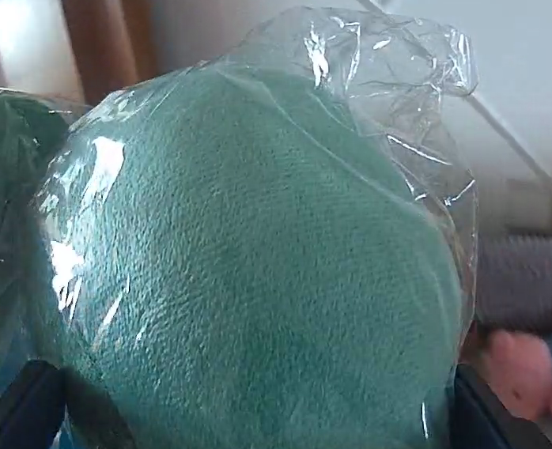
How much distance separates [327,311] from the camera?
9.4 cm

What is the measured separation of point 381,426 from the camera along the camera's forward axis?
93 mm

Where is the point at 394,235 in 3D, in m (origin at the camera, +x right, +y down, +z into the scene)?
(0.025, 0.002, 0.102)

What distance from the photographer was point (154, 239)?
9.7cm

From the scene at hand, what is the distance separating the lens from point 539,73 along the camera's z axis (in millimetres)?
579

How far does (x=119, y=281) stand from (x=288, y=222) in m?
0.037

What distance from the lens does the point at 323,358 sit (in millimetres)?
92

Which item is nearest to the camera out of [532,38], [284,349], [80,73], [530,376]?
[284,349]

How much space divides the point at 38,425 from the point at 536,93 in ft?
2.269

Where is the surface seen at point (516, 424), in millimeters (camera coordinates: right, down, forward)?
(49, 41, 85)

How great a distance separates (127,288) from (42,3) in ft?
3.033

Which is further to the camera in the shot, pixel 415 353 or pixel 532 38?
pixel 532 38

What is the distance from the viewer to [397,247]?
0.333 ft

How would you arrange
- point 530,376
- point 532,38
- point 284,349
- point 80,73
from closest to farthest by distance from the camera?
point 284,349
point 530,376
point 532,38
point 80,73

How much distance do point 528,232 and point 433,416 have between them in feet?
2.224

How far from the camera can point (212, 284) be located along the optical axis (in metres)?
0.093

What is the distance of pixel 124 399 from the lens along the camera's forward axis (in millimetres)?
93

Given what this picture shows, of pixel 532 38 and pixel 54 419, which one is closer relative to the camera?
pixel 54 419

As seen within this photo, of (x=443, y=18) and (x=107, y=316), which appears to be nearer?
(x=107, y=316)

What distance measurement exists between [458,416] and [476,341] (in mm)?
562

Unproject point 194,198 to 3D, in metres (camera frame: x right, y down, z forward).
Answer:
(-0.017, -0.005, 0.099)

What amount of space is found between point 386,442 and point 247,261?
48 mm

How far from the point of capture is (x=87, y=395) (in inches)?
3.89
